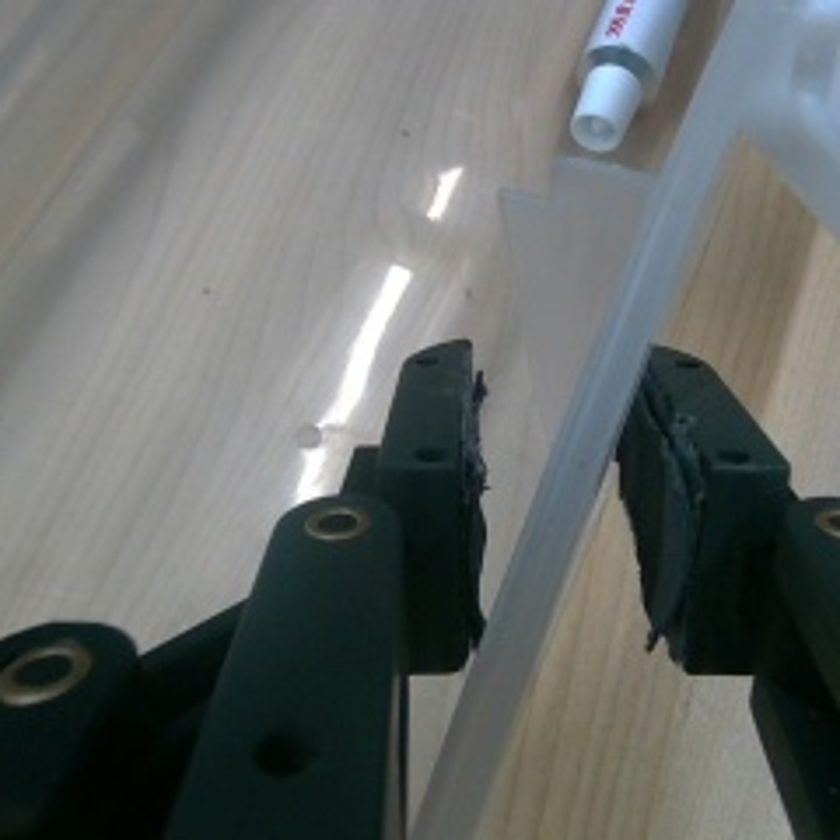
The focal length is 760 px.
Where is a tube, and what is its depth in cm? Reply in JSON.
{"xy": [624, 61], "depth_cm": 18.9}
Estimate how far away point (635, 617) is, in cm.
16.0
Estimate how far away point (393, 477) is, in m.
0.082
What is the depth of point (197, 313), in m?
0.197
